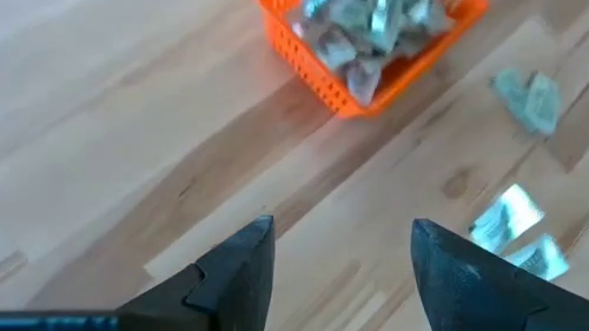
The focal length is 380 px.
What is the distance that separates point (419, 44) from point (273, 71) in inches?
4.52

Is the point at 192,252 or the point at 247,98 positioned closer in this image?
the point at 192,252

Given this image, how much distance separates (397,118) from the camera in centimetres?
31.6

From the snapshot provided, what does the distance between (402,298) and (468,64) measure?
0.22 m

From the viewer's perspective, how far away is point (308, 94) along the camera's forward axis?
304 millimetres

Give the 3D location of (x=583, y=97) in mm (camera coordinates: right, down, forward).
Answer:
(289, -68, 364)

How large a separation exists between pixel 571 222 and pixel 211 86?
33.5 cm

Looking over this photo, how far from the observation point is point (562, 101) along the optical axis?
357mm

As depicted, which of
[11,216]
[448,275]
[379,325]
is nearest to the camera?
[448,275]

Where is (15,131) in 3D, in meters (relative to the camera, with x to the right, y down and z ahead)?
(-0.182, -0.022, 0.257)

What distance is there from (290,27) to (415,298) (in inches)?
8.56

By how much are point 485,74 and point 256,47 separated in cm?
21.2

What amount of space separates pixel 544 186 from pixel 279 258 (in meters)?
0.25

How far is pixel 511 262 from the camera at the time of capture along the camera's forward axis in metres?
0.31

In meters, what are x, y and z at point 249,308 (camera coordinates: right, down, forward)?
(-0.009, 0.029, 0.077)

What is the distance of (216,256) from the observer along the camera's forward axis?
0.260ft

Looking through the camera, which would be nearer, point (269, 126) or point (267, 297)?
point (267, 297)

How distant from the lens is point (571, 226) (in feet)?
1.08

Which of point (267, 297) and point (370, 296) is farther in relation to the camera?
point (370, 296)

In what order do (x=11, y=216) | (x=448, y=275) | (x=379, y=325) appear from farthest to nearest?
(x=379, y=325), (x=11, y=216), (x=448, y=275)

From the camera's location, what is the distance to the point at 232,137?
28.5cm

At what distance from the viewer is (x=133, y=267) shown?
25.3cm

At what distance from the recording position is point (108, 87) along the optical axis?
0.28 metres
